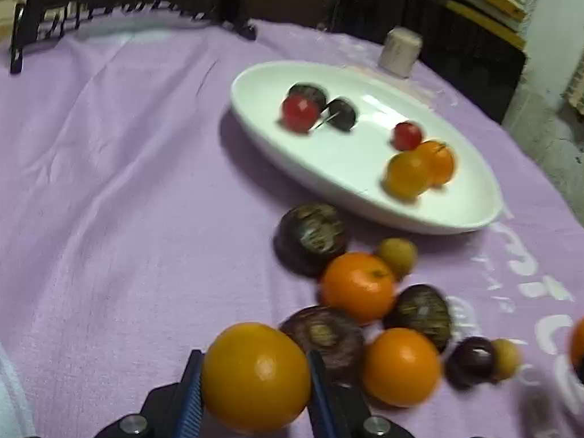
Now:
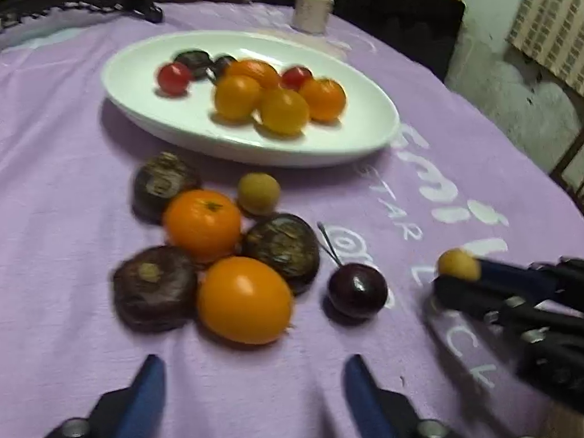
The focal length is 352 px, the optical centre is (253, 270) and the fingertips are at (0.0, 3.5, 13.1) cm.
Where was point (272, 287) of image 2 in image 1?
[428, 359]
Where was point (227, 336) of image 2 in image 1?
[383, 399]
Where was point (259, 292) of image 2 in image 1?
[418, 363]
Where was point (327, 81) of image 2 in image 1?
[441, 145]
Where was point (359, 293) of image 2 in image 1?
[479, 363]
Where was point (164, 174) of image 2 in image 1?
[321, 228]
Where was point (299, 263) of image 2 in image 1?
[441, 336]
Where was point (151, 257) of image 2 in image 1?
[321, 318]
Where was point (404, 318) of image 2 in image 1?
[501, 386]
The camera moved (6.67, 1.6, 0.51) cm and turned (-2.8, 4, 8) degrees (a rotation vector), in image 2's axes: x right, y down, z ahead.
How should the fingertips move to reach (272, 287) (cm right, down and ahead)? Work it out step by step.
Match in image 1: (428, 359)
Lens distortion: too large to triangulate
Depth ≈ 14.4 cm
Right of the camera = (x − centre x) × depth / focal length = (272 − 253) × 14.4 / 352 = 0.8 cm
Down from the camera = (y − centre y) × depth / focal length = (287 − 270) × 14.4 / 352 = 0.7 cm
Offset = (right, down, depth) − fingertips = (0.8, 0.7, 14.4) − (0.0, 3.5, 13.1) = (0.8, -2.8, 1.3) cm
Would closing now pinch that exact spot? no
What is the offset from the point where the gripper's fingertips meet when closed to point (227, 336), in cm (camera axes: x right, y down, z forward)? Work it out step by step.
Match in image 1: (383, 399)
Lens distortion: too large to triangulate
Depth ≈ 14.2 cm
Right of the camera = (x − centre x) × depth / focal length = (227 − 253) × 14.2 / 352 = -1.0 cm
Down from the camera = (y − centre y) × depth / focal length = (336 − 270) × 14.2 / 352 = 2.7 cm
Offset = (right, down, depth) − fingertips = (-1.0, 2.7, 14.2) − (0.0, 3.5, 13.1) = (-1.0, -0.8, 1.1) cm
Would closing now pinch that exact spot? maybe
